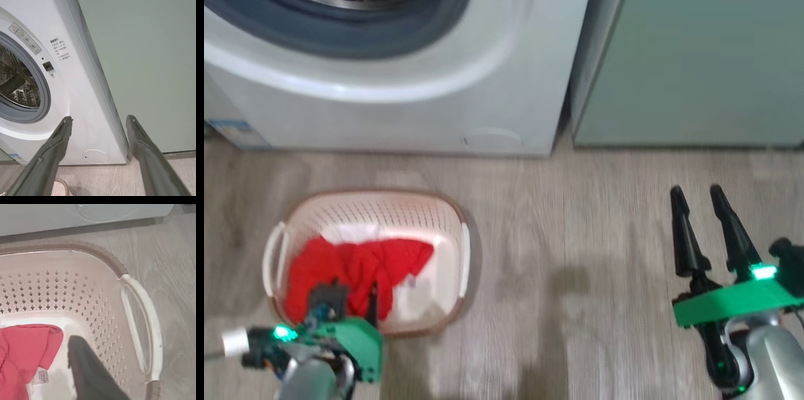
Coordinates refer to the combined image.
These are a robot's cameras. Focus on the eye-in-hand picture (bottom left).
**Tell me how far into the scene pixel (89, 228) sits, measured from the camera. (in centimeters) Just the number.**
52.1

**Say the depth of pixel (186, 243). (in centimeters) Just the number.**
53.7

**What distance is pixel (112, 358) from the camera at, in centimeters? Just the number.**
35.7

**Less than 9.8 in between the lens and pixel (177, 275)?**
No

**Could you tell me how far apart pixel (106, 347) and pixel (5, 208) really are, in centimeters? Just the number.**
25.4

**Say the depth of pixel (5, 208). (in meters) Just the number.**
0.403

